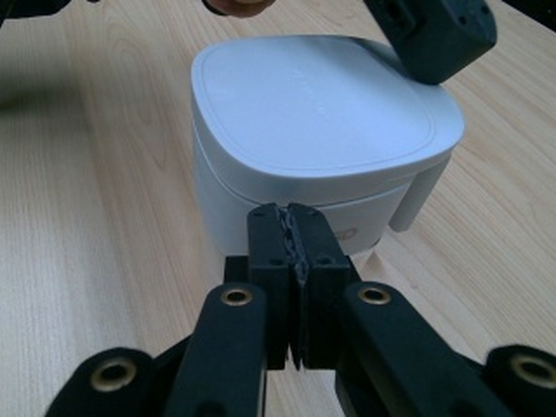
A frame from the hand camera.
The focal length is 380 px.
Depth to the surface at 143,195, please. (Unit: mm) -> Approx. 235 millimeters
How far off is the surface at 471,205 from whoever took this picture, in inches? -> Approx. 10.6 inches
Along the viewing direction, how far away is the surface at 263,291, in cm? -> Approx. 7.8 centimeters
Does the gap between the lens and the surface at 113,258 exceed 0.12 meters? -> Yes
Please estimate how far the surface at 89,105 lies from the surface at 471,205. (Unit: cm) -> Approx. 28.9 centimeters
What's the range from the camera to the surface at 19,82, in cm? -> Approx. 28.5 centimeters
